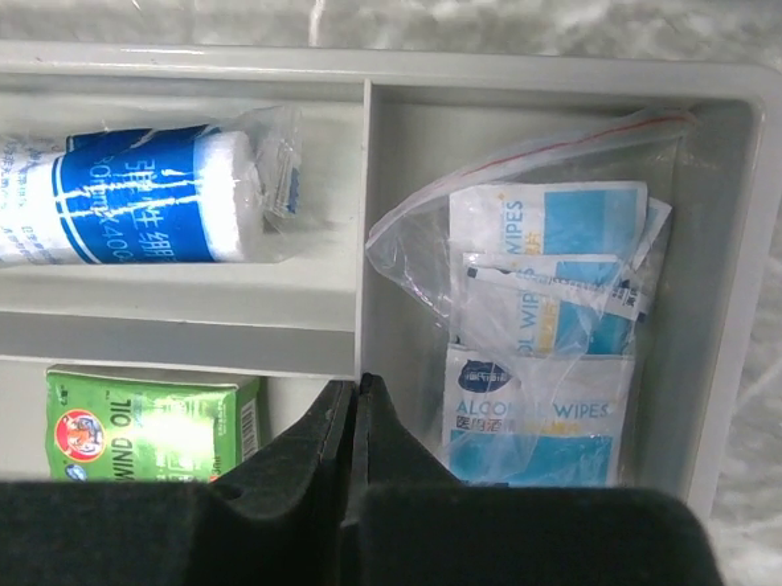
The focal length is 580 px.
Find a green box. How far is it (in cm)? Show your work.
Position in the image: (148, 423)
Edge pixels: (50, 422), (260, 427)
Size in pixels = √((260 − 50)² + (427 − 422)²) = 210 px
Real size ≈ 5.8 cm
Distance = focal length × real size / size in pixels = 580 × 5.8 / 210 = 16.0 cm
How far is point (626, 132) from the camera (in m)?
0.14
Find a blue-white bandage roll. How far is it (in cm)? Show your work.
Position in the image: (118, 197)
Edge pixels: (78, 262), (79, 135)
Size in pixels = √((79 − 78)² + (262 − 135)²) = 127 px
Real size ≈ 3.0 cm
Distance = focal length × real size / size in pixels = 580 × 3.0 / 127 = 13.7 cm
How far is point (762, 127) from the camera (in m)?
0.12
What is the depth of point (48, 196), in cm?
13.2
